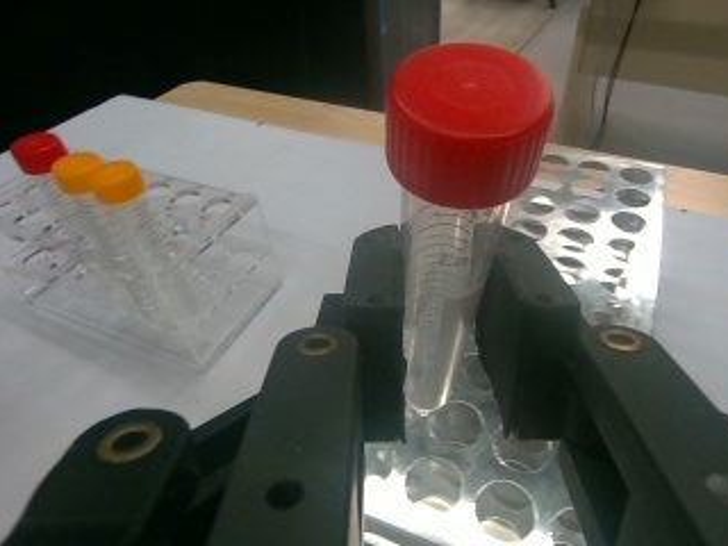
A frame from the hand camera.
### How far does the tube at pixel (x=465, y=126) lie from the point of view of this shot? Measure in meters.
0.053

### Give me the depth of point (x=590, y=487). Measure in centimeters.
6.7

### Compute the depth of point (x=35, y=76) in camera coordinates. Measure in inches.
36.2

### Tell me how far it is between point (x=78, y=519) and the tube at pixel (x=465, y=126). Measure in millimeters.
54

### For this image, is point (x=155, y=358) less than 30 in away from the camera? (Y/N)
Y

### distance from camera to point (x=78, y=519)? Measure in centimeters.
4.8

